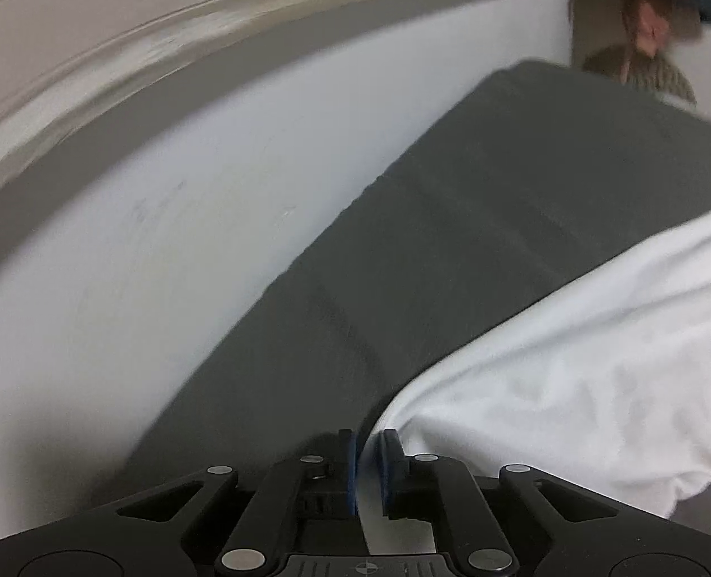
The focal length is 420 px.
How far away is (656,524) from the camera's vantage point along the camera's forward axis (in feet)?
0.185

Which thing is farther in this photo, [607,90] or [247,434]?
[607,90]

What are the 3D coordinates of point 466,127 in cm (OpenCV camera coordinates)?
(9.9, -15.0, 36.1)

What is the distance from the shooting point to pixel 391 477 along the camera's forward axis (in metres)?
0.099

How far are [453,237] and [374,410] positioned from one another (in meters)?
0.125

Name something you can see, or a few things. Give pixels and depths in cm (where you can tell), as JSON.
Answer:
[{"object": "white shirt", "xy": [592, 375], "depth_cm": 17.1}, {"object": "pale wall", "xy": [141, 228]}, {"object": "dark grey bed sheet", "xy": [423, 241], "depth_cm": 25.7}]

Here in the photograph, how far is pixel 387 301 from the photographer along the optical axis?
226mm

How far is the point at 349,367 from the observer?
0.654 ft

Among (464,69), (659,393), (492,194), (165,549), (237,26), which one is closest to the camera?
(165,549)

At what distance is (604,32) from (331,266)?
1.468m

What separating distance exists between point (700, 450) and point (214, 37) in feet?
0.914

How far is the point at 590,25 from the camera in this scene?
3.417 feet

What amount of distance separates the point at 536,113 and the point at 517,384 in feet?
1.095

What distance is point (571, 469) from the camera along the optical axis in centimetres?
14.5

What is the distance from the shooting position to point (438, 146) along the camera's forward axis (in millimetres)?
337

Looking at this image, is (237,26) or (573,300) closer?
(237,26)

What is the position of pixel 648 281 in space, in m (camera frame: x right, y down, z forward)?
(0.171, -0.010, 0.206)

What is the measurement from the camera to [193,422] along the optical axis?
18.5 centimetres
